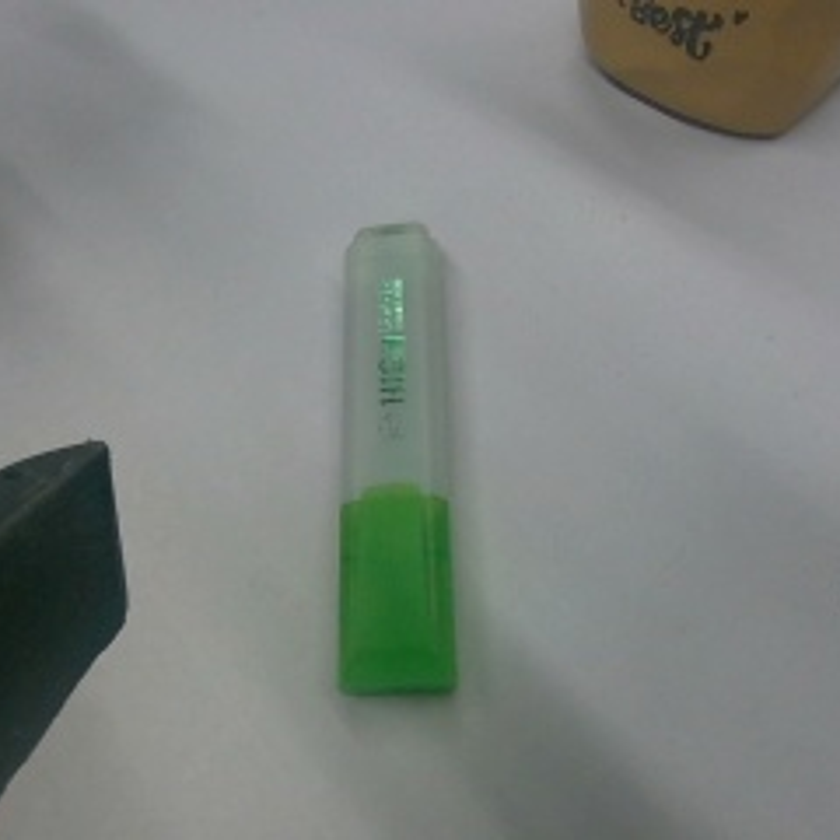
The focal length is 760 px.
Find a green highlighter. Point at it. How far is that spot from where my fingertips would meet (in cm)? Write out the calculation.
Where the fingertips would meet: pixel (478, 463), depth ≈ 11.2 cm
Green highlighter: pixel (397, 624), depth ≈ 15.1 cm
Forward = object depth - fingertip depth = 15.1 - 11.2 = 3.9 cm
Right of the fingertips ≈ -1.3 cm
Down from the fingertips ≈ 3.4 cm
Total distance = √(forward² + right² + down²) = √(3.9² + (-1.3)² + 3.4²) = 5.3 cm
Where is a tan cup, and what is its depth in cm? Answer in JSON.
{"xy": [733, 61], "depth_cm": 20.1}
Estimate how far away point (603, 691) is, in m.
0.15
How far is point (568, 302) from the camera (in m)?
0.20
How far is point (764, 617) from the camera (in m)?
0.15
